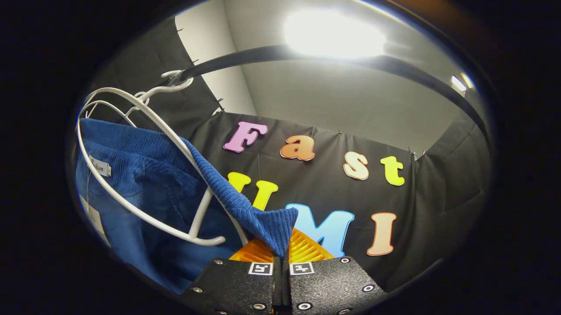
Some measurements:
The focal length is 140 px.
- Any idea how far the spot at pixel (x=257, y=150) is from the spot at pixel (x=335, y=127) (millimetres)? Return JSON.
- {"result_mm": 1969}
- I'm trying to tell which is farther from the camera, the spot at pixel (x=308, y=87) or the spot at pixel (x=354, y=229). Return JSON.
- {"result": "spot at pixel (x=308, y=87)"}
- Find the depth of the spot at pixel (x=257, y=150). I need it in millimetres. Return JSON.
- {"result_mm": 980}
